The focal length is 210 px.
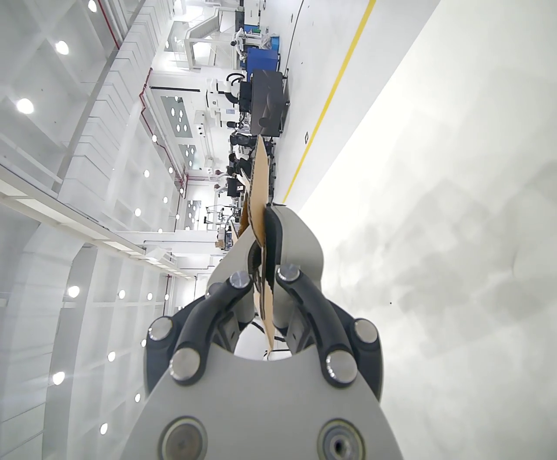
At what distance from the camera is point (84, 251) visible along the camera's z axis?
3817 millimetres

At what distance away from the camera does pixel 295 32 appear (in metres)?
2.417

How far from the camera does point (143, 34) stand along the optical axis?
4.059 metres

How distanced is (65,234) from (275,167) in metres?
3.879

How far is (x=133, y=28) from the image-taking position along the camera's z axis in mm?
3963

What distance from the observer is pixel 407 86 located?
281mm

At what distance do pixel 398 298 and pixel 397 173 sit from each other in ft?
0.601

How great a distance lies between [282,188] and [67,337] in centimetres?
443.1

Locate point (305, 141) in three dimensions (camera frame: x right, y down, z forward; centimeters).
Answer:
(26.6, -74.3, 205.6)

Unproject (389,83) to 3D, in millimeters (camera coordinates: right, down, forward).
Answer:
(175, -209, 317)

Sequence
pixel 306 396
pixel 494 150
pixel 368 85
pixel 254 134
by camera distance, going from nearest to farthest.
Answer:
pixel 306 396
pixel 494 150
pixel 368 85
pixel 254 134

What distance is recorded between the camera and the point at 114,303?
4101 millimetres

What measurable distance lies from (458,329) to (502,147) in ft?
0.608

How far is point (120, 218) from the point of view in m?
4.401

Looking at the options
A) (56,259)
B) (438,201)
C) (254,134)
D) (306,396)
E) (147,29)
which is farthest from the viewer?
(147,29)

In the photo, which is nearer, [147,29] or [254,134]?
[254,134]

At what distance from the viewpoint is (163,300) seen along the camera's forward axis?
19.270ft

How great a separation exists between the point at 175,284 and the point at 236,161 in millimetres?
4902

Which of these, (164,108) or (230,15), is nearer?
(230,15)

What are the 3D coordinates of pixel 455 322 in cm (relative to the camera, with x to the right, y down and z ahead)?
(19.2, 11.5, 20.9)

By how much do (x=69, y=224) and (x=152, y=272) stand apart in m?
2.701

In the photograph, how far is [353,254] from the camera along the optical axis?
0.420 metres
